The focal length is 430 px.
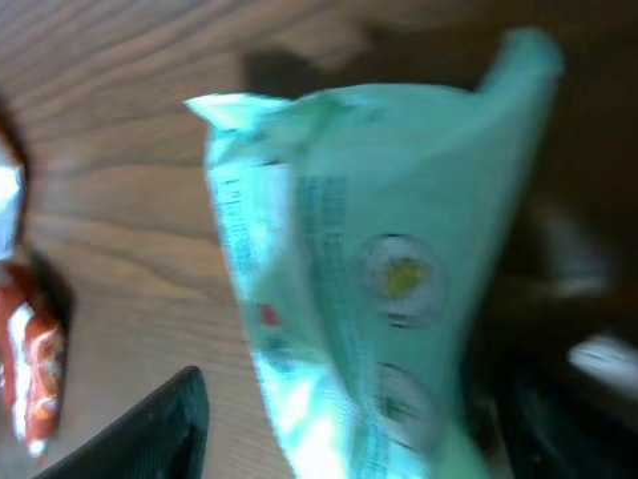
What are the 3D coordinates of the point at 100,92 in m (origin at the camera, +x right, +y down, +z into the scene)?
(-0.075, -0.051, 0.151)

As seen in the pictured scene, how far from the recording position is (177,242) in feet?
0.495

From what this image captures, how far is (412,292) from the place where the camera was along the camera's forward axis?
3.05 inches

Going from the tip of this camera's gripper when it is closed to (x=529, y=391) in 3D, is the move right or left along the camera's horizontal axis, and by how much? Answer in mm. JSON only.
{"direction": "right", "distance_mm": 34}

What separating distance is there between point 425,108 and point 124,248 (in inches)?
5.52

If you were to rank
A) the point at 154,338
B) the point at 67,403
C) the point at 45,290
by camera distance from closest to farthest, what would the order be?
the point at 154,338 → the point at 45,290 → the point at 67,403

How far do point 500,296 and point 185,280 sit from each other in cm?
10.8

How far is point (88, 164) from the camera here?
171mm

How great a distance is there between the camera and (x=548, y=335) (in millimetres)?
84

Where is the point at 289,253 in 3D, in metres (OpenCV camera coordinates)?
(-0.006, 0.003, 0.085)

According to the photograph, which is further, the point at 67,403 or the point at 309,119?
the point at 67,403

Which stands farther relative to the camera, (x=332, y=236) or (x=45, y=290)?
(x=45, y=290)

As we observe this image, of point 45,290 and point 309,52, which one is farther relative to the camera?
point 45,290

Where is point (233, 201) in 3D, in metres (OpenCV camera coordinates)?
(-0.018, -0.008, 0.094)

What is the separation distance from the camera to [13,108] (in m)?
0.195

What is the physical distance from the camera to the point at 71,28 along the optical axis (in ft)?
0.494

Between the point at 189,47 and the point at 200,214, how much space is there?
0.049 meters

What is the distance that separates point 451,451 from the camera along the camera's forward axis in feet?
0.273

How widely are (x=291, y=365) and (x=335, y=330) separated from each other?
0.016 metres

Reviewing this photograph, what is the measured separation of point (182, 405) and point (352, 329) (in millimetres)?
35

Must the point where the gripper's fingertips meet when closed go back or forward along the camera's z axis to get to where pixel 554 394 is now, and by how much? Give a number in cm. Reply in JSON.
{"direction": "back", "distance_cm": 2.4}

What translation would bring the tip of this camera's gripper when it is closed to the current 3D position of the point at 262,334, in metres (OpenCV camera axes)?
(-0.017, -0.013, 0.002)

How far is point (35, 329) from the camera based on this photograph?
229 mm

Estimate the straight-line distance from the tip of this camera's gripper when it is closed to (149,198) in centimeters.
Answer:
9.9

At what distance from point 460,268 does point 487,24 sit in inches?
1.72

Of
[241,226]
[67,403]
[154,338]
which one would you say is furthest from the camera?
[67,403]

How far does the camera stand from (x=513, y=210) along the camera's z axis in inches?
3.21
